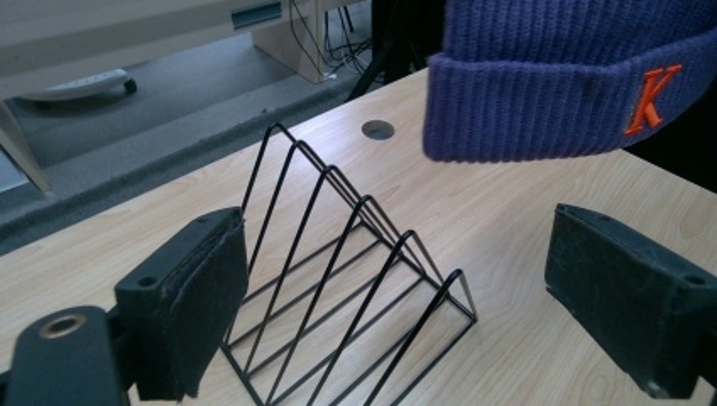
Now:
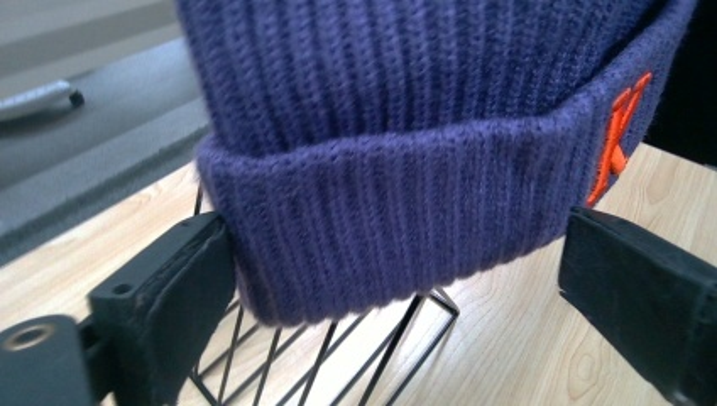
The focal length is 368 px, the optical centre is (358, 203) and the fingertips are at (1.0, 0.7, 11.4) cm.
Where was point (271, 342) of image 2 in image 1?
[301, 322]
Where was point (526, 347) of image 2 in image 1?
[541, 361]
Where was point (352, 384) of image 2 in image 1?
[367, 374]
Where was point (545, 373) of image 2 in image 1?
[557, 387]
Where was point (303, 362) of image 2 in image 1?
[325, 348]
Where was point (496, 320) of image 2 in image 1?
[513, 331]
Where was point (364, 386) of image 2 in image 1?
[377, 378]
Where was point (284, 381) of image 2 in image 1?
[306, 362]
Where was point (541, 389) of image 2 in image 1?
[552, 403]
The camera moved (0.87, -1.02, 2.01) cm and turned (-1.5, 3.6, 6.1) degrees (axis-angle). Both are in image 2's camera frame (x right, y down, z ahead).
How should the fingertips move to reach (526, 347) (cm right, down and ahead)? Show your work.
Match in image 1: (541, 361)
Lens distortion: small
With the camera's turn undone = (541, 361) rotated by (1.5, -3.6, -6.1) degrees = (526, 327)
Disparity in y = 327 - 347 = -20 px
Pixels from centre = 327 - 203 = 124 px
Depth = (focal length * move down - pixels from centre * move ahead) / disparity = (368 * (-1.02) - 124 * 2.01) / (-20) = (-375.36 - 249.24) / (-20) = -624.6 / (-20) = 31.2 cm
Right of the camera = (x - centre x) * depth / focal length = (526 - 358) * 31.2 / 368 = 14.2 cm
Down from the camera = (y - centre y) * depth / focal length = (347 - 203) * 31.2 / 368 = 12.2 cm
From the fingertips = (right, down, depth) - fingertips = (14.2, 12.2, 31.2) - (1.0, 0.7, 11.4) = (13.2, 11.5, 19.8) cm
If I closed now, would that point be between the fingertips? no
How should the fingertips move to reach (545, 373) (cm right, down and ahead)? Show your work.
Match in image 1: (557, 387)
Lens distortion: small
With the camera's turn undone = (557, 387) rotated by (1.5, -3.6, -6.1) degrees = (543, 350)
Disparity in y = 350 - 373 = -23 px
Pixels from centre = 350 - 203 = 147 px
Depth = (focal length * move down - pixels from centre * move ahead) / disparity = (368 * (-1.02) - 147 * 2.01) / (-23) = (-375.36 - 295.47) / (-23) = -670.83 / (-23) = 29.2 cm
Right of the camera: about 15.0 cm
Down from the camera: about 13.6 cm
From the fingertips = (right, down, depth) - fingertips = (15.0, 13.6, 29.2) - (1.0, 0.7, 11.4) = (14.0, 12.9, 17.8) cm
If I closed now, would that point be between the fingertips? no
